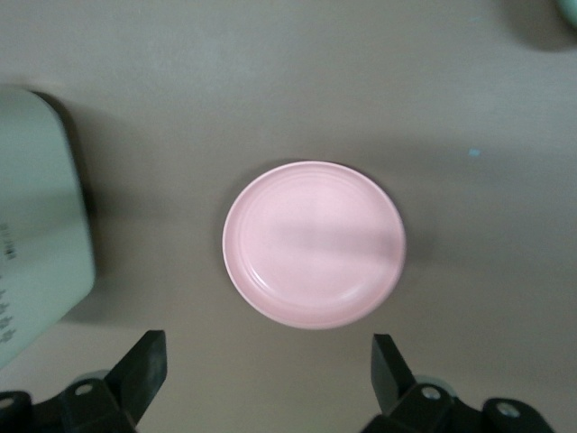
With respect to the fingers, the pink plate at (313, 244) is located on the right.
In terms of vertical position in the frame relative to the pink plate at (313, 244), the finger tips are further down.
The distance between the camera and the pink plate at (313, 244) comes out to 405 mm.
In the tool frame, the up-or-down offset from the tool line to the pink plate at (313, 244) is 14 mm up.
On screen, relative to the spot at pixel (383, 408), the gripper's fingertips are higher.
